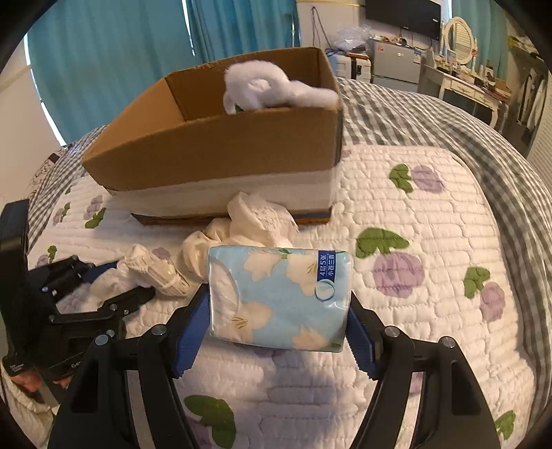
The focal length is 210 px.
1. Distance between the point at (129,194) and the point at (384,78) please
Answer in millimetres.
1717 millimetres
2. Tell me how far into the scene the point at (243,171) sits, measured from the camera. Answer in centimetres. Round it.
13 centimetres
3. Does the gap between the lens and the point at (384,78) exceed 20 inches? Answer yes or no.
yes
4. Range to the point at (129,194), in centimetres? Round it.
15 centimetres
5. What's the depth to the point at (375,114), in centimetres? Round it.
26 centimetres
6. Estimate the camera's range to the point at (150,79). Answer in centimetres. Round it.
93 centimetres
